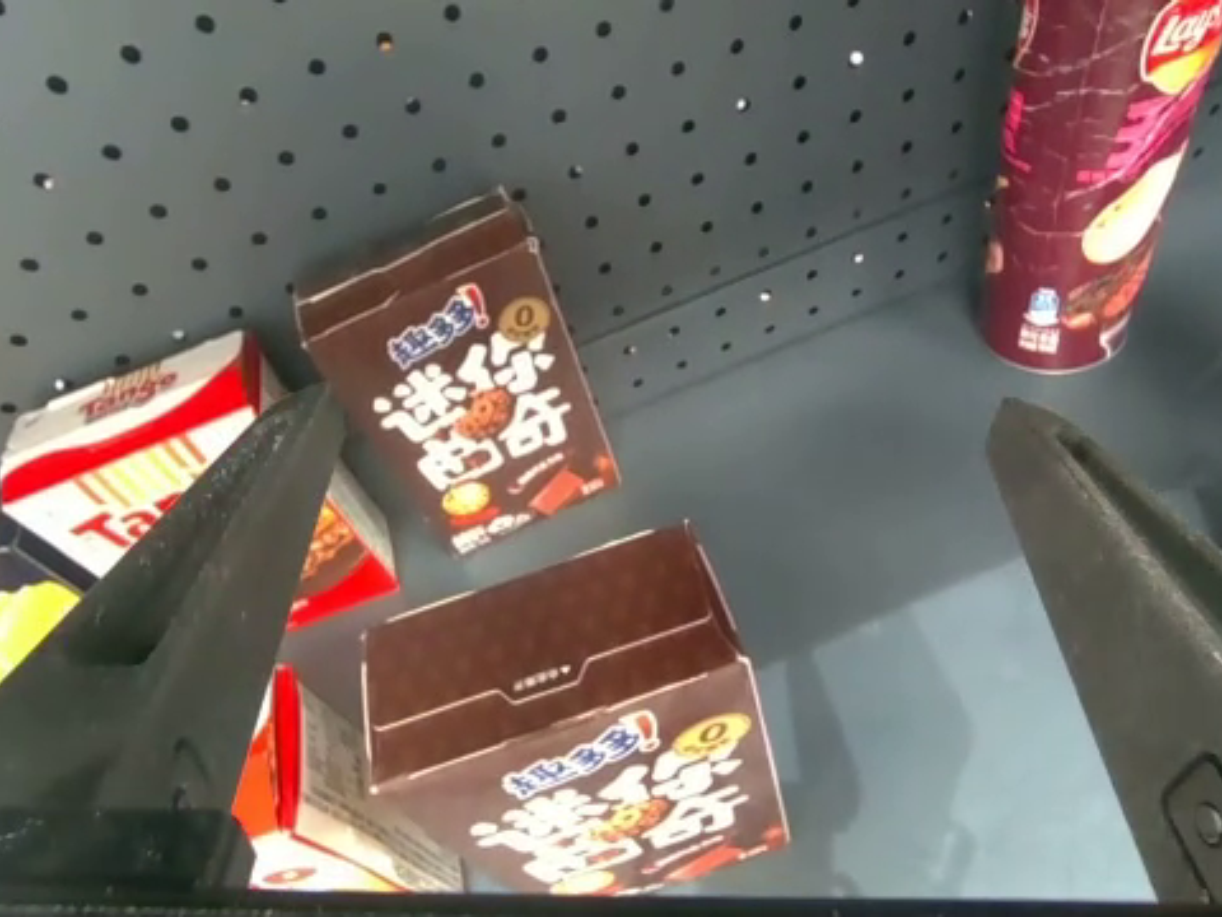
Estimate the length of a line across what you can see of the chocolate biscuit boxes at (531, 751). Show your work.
Actual span ~ 8.8 cm
Opposite edges: (386, 801), (752, 676)
Span in the image = sqrt((752 - 386)**2 + (801 - 676)**2) = 387 px
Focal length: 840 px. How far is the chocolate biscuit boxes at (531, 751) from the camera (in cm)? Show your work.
Depth = focal length * actual span / span in the image = 840 * 8.8 / 387 = 19.1 cm
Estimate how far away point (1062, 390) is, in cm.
39.5
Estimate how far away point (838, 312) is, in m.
0.437
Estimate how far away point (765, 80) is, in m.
0.339
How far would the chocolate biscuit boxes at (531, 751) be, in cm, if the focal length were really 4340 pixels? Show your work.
Depth = focal length * actual span / span in the image = 4340 * 8.8 / 387 = 98.7 cm
